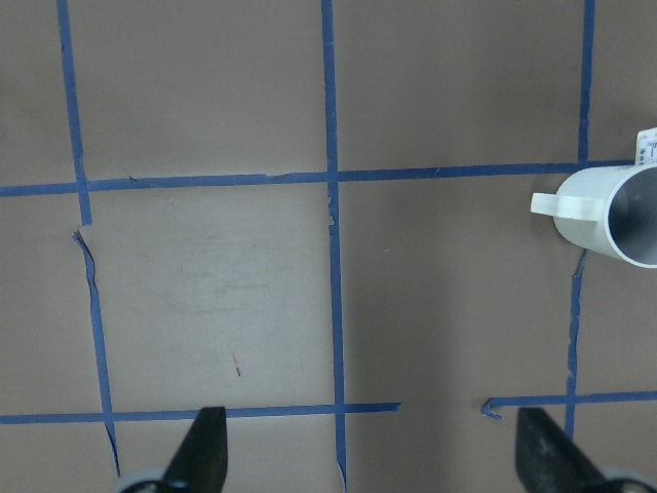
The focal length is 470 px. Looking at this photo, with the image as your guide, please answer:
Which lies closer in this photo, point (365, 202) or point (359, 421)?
point (365, 202)

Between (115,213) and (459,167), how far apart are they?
13.16 inches

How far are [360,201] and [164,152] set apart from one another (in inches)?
7.58

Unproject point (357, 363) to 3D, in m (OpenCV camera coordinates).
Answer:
(0.025, 0.120, 0.485)

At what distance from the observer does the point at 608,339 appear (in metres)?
0.48

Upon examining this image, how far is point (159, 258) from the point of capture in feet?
1.53

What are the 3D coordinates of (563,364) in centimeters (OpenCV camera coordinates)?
(23.6, 12.1, 48.7)

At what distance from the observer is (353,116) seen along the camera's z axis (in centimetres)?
44.7

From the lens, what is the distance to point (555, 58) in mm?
440

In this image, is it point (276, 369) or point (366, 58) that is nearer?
point (366, 58)

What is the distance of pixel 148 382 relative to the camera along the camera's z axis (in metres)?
0.49

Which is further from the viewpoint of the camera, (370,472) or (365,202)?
(370,472)

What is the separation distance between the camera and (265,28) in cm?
43.4

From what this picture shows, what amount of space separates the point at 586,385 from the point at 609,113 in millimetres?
274

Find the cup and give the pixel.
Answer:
[611, 211]

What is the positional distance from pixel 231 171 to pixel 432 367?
0.28 m

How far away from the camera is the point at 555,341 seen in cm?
48.3

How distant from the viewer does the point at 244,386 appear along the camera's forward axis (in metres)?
0.49
